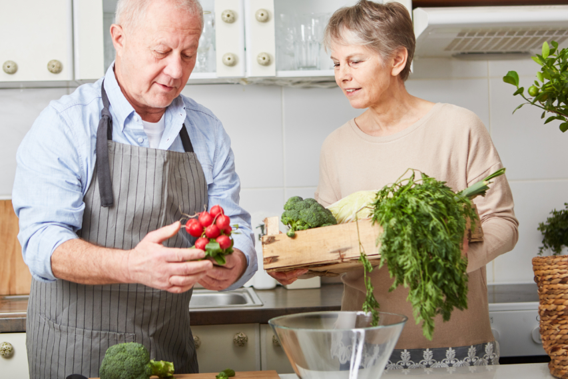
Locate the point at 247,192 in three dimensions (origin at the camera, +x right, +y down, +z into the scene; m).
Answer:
(-0.15, 0.01, 2.34)

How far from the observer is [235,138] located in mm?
2333

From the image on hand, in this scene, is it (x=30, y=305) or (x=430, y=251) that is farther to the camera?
(x=30, y=305)

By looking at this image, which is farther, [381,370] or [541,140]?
[541,140]

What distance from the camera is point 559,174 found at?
2.39 meters

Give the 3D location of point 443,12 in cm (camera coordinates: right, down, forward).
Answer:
(54, -60, 188)

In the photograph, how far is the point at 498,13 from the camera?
1864 mm

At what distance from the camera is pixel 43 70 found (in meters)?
1.94

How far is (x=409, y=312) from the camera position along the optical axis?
55.4 inches

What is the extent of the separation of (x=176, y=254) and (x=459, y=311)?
79cm

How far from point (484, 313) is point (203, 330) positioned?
0.86 meters

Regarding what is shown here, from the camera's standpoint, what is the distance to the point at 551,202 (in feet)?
7.83

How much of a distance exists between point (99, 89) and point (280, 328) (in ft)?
2.56

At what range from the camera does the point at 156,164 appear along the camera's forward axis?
1.32 meters

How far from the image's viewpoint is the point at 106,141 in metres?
1.27

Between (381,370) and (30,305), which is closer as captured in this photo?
(381,370)

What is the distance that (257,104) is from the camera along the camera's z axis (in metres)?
2.33

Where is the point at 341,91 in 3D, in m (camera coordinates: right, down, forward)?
(0.24, -0.41, 2.33)

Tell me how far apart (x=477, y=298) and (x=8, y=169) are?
6.04 feet

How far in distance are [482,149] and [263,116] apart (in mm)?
1113

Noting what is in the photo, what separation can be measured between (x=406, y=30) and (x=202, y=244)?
2.80 feet

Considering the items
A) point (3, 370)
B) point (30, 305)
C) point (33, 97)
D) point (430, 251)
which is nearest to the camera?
point (430, 251)

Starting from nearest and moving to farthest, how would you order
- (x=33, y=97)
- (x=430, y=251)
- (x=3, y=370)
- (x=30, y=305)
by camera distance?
(x=430, y=251)
(x=30, y=305)
(x=3, y=370)
(x=33, y=97)
